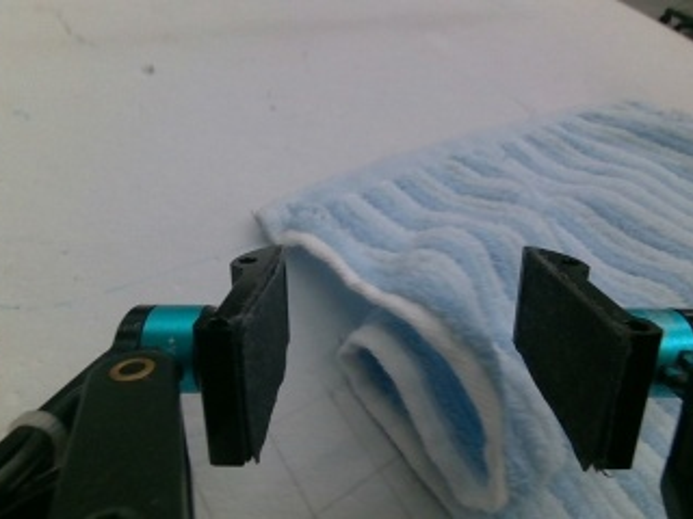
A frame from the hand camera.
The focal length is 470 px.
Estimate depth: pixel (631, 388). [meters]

about 0.069 m

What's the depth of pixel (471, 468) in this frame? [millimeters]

about 96 mm

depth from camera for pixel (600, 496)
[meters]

about 0.106 m

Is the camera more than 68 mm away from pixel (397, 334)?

yes

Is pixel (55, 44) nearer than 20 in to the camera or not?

yes

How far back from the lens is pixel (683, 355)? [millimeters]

about 73 mm

